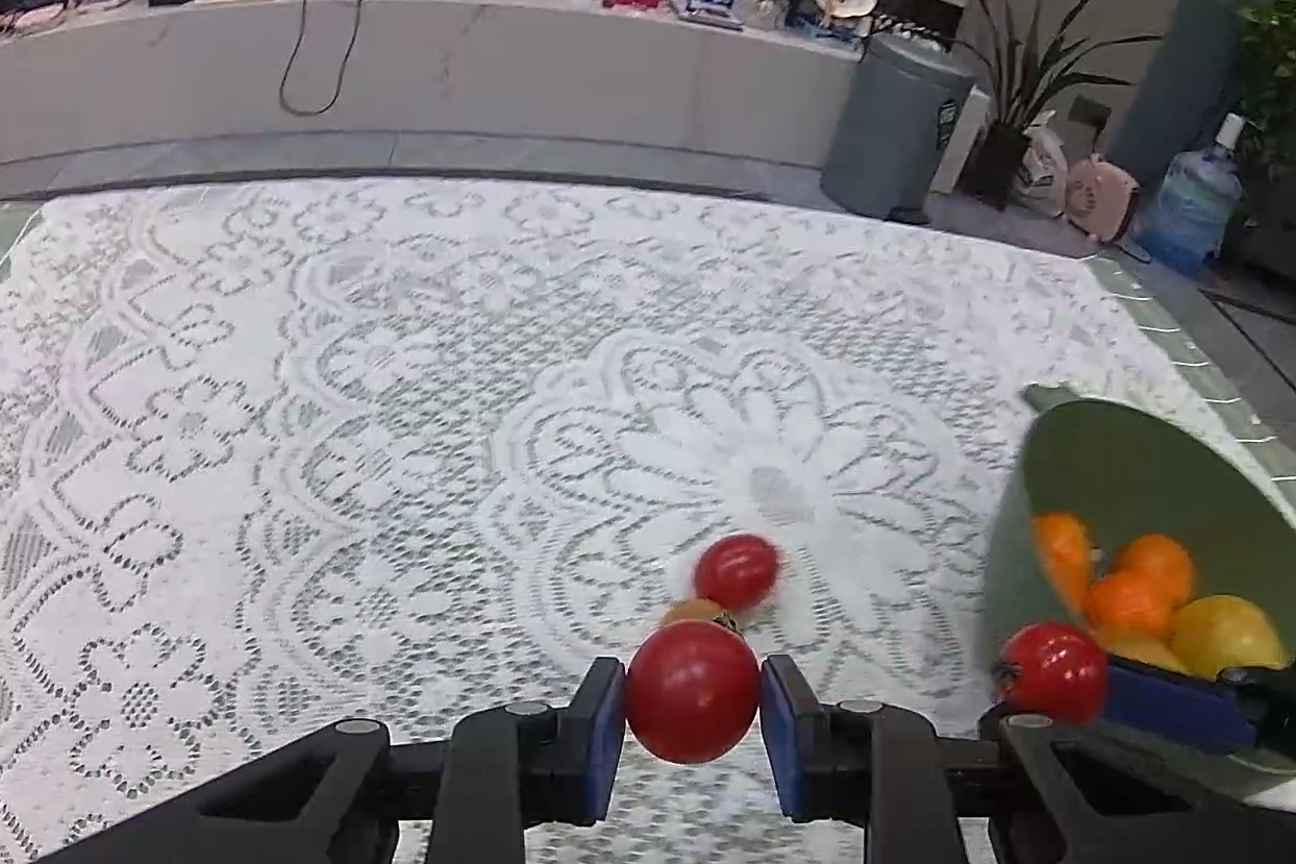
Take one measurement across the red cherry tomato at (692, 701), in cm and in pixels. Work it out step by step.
Physical span ≈ 2.9 cm
Opposite edges: (692, 620), (692, 763)
Span in the image = 763 − 620 = 143 px
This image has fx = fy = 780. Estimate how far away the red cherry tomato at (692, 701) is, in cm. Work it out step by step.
Distance = focal length × physical span / span in the image = 780 × 2.9 / 143 = 15.8 cm
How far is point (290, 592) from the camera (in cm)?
25.6
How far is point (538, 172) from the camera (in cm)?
145.6
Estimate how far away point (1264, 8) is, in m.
1.669
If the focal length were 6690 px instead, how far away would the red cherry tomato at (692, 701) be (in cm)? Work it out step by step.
Distance = focal length × physical span / span in the image = 6690 × 2.9 / 143 = 135.7 cm
